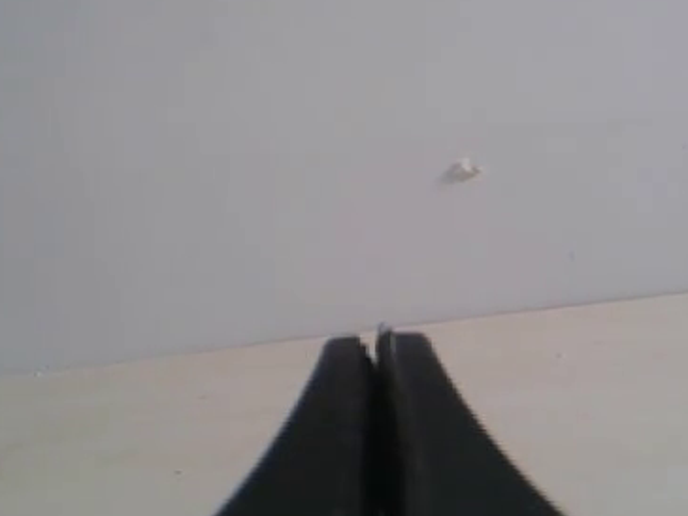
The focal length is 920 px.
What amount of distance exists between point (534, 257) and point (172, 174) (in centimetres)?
28.9

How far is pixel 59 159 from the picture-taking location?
2.173 feet

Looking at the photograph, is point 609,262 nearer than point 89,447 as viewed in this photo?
No

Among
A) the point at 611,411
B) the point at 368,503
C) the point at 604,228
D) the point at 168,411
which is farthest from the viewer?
the point at 604,228

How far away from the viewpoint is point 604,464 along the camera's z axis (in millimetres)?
565

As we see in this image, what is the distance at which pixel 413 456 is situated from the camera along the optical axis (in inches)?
3.47

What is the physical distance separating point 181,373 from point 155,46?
0.25 m

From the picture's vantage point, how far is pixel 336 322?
746mm

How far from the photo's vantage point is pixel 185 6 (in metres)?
0.62

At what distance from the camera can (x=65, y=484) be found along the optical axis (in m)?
0.60

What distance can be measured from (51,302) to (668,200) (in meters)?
0.48

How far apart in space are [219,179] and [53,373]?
0.669 feet

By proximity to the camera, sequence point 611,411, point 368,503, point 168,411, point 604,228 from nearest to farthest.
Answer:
1. point 368,503
2. point 611,411
3. point 168,411
4. point 604,228

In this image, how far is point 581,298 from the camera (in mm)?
757

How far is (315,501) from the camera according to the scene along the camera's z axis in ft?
0.27

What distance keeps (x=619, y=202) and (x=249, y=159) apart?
0.29 meters

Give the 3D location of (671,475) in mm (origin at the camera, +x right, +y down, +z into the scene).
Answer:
(188, 124, 550)

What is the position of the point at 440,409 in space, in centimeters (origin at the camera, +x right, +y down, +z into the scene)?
(1.0, 1.5, 9.7)

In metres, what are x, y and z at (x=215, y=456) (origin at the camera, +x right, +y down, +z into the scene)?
(-0.081, 0.125, 0.611)

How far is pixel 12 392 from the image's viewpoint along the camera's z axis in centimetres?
71.8

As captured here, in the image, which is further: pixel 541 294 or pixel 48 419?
pixel 541 294

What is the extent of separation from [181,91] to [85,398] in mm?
236
